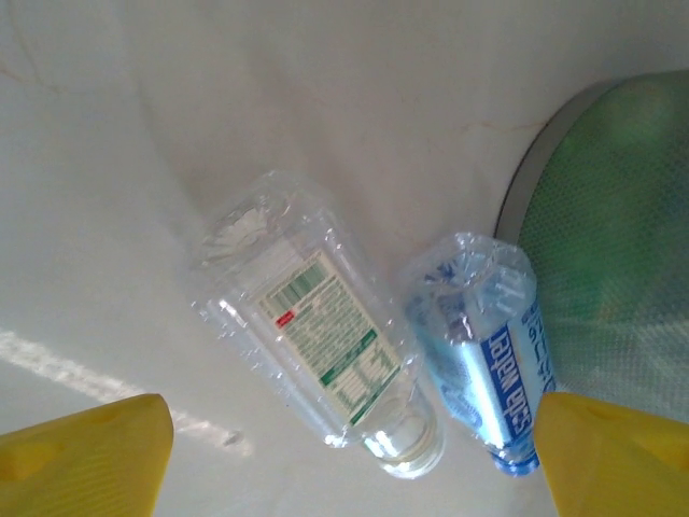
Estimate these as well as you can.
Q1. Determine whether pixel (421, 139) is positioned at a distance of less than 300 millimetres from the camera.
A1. yes

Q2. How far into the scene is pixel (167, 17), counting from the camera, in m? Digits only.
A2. 0.147

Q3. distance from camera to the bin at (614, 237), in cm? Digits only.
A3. 19.4

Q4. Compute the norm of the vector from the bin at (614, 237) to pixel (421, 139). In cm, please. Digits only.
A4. 10.1

